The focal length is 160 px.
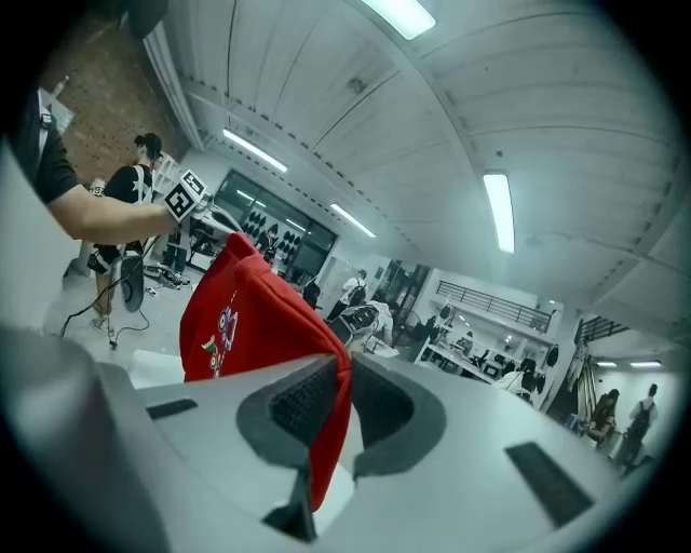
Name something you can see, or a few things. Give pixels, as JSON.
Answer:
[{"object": "red fabric", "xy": [253, 314]}]

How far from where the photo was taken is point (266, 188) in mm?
3827

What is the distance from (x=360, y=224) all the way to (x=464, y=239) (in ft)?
6.423

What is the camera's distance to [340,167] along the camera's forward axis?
7.398 ft

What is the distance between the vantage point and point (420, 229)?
287.6 cm

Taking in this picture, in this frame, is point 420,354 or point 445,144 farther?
point 420,354

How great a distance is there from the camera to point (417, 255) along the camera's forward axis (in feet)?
13.500

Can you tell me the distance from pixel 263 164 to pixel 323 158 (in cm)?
201.0

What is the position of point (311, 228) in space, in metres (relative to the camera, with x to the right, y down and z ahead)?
(-0.979, -1.366, 4.764)

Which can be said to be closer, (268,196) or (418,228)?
(418,228)

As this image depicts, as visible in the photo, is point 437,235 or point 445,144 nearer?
point 445,144

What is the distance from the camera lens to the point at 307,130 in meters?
1.680

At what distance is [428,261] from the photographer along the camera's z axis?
13.269 ft

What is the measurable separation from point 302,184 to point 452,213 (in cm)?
308.5

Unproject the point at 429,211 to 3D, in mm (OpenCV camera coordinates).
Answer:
(1292, -949, 2217)

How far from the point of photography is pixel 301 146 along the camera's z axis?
205.0 centimetres

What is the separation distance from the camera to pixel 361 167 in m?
2.054

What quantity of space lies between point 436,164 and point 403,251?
3078mm
